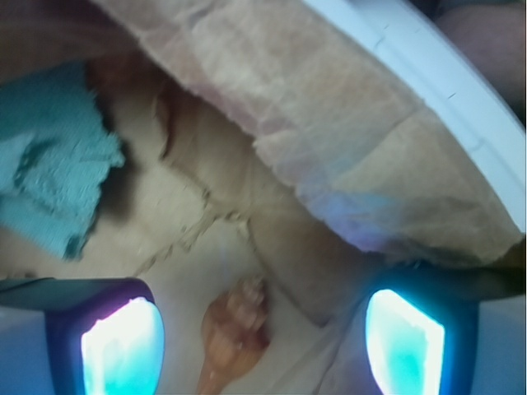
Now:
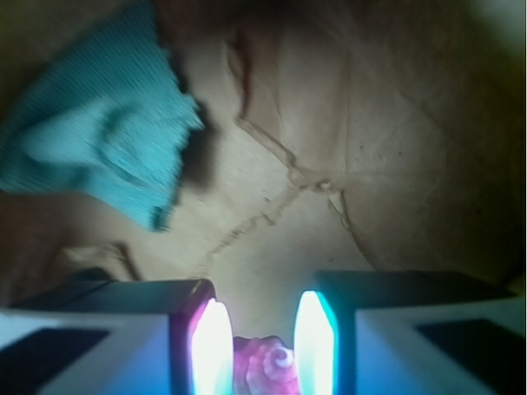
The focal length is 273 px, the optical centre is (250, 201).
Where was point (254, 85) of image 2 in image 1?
[176, 129]
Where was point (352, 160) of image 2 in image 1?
[255, 196]
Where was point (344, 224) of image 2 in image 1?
[250, 248]
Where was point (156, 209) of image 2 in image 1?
[69, 238]
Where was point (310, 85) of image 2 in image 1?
[222, 134]
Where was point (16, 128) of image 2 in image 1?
out of view
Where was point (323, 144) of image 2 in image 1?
[232, 182]
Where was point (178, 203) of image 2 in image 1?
[95, 233]
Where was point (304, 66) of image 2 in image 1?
[218, 118]
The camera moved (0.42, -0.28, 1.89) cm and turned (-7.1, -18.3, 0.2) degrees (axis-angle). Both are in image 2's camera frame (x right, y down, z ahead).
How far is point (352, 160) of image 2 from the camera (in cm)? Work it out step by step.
Match in image 1: (255, 196)
Lens distortion: small
With the camera's turn undone = (255, 196) rotated by (7.1, 18.3, -0.2) degrees = (346, 160)
Disparity in x = 346 - 352 = -6 px, too small to triangulate
Estimated depth ≈ 11.5 cm
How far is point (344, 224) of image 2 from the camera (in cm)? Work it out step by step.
Match in image 1: (250, 248)
Lens distortion: small
With the camera's turn undone = (250, 248) rotated by (7.1, 18.3, -0.2) degrees = (340, 215)
Disparity in y = 215 - 224 = -9 px, too small to triangulate
Estimated depth ≈ 11.8 cm
